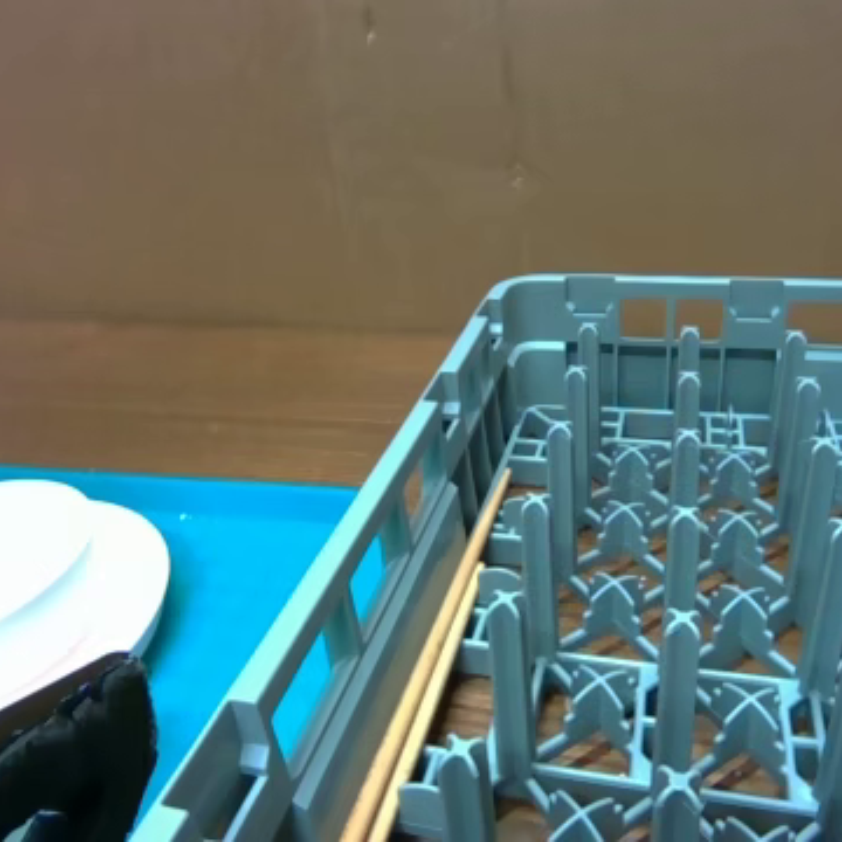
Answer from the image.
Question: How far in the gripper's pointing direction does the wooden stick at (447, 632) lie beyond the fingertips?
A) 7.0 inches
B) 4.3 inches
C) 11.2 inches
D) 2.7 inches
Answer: A

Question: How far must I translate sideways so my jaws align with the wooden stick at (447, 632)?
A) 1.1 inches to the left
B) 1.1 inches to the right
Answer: A

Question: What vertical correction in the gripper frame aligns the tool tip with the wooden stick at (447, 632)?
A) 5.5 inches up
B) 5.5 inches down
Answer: B

